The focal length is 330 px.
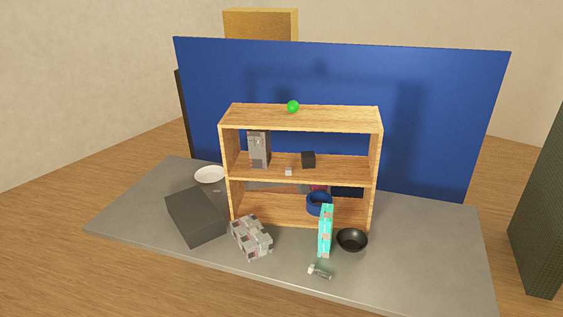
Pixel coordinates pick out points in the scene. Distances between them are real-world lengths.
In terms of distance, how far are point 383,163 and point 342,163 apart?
48.4 centimetres

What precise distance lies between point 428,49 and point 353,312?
134.5 centimetres

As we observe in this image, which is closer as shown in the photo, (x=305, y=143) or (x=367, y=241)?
(x=367, y=241)

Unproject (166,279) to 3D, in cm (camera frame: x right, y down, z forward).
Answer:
(-68.6, 72.3, 200.1)

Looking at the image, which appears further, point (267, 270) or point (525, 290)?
point (525, 290)

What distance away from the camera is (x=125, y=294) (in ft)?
6.302

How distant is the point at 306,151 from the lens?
123.6 cm

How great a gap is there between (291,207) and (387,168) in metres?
0.588

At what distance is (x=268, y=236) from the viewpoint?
115.8 cm

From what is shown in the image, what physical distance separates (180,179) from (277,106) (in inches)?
25.96

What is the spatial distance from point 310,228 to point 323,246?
155 mm

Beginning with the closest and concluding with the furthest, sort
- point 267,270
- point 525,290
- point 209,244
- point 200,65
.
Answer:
point 267,270 → point 209,244 → point 200,65 → point 525,290

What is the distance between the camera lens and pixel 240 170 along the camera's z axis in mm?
1230

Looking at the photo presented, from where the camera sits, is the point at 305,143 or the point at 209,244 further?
the point at 305,143

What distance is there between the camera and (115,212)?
1391mm

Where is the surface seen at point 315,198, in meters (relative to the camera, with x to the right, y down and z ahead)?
(0.138, 0.163, 1.372)

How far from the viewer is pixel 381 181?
170.6 cm

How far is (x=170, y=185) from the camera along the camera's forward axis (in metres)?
1.538

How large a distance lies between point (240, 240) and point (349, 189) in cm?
54.9

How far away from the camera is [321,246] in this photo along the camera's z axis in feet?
3.689

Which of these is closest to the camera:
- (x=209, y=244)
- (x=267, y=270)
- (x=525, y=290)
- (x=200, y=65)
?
(x=267, y=270)

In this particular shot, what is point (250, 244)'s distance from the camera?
3.702 ft

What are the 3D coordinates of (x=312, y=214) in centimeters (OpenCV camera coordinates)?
(12.2, 21.8, 131.1)
